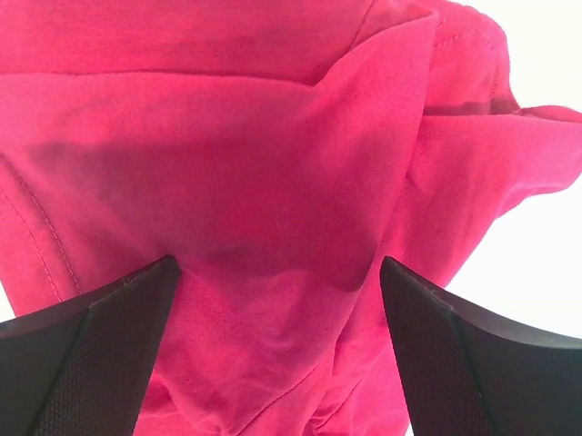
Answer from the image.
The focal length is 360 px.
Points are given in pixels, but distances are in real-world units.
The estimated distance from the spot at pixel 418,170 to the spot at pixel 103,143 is one hundred seventeen millimetres.
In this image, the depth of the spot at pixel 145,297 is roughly one hundred fifteen millimetres.
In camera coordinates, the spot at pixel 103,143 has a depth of one hundred sixteen millimetres.
